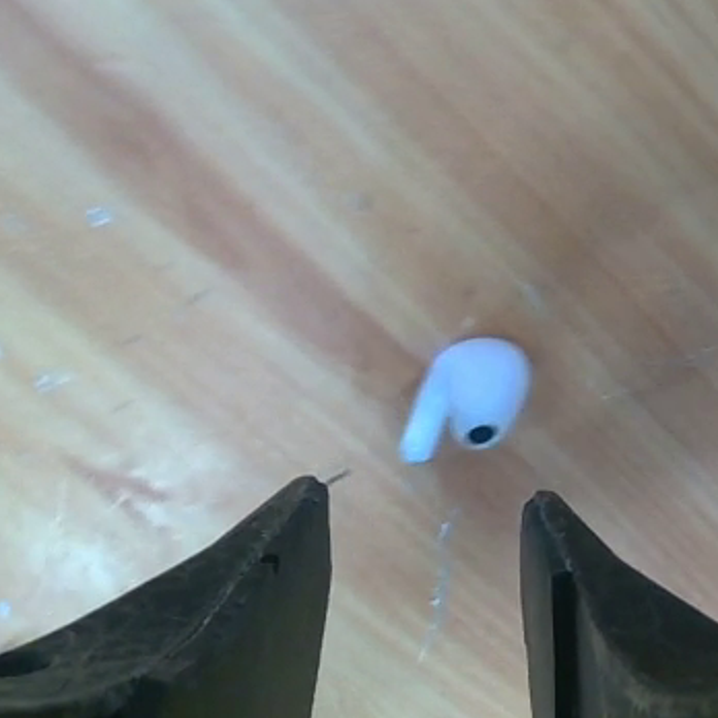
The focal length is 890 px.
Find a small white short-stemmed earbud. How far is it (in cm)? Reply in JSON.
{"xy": [469, 401], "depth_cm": 15.1}
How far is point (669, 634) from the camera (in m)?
0.082
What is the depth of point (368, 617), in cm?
19.6
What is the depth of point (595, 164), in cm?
13.5
